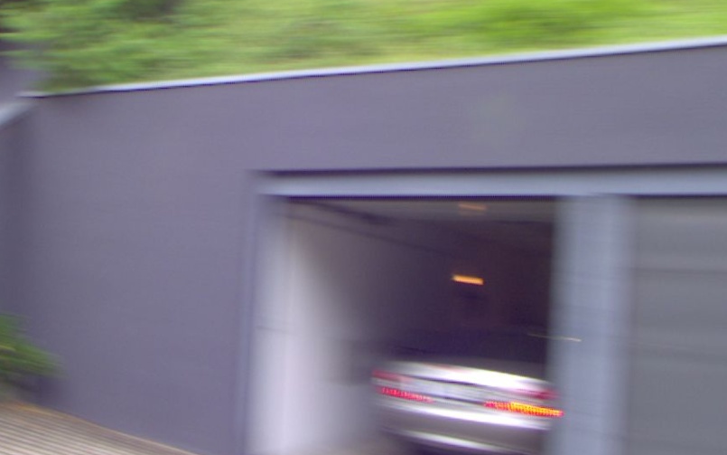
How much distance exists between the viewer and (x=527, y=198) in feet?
22.5

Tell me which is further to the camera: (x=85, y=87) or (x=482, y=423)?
(x=85, y=87)

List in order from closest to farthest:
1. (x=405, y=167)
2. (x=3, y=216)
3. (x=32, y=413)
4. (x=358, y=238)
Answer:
(x=405, y=167), (x=32, y=413), (x=3, y=216), (x=358, y=238)

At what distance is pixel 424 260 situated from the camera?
11494 millimetres

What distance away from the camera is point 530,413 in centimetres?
730

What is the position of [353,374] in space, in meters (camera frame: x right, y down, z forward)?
(-0.12, 1.52, 9.49)

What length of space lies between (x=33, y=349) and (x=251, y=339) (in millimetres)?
2198

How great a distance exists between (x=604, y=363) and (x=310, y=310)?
10.3 feet

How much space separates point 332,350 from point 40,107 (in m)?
3.80

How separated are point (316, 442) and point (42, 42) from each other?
15.2 feet

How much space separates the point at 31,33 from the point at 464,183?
433 centimetres

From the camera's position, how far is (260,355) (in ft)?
24.8

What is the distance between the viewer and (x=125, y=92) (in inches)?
330

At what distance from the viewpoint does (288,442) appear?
26.9 feet

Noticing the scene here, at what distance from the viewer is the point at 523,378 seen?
735 centimetres

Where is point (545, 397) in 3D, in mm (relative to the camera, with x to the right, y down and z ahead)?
(1460, 1335, 7328)

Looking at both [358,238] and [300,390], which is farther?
[358,238]

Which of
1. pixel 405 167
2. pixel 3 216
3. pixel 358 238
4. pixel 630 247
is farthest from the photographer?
pixel 358 238

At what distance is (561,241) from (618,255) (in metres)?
6.49

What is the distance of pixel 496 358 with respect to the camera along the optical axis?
26.2 ft

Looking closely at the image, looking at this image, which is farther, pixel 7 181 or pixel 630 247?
pixel 7 181

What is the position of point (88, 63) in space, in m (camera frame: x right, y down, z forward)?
(-2.74, -1.55, 8.72)

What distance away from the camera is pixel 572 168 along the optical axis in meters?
6.67
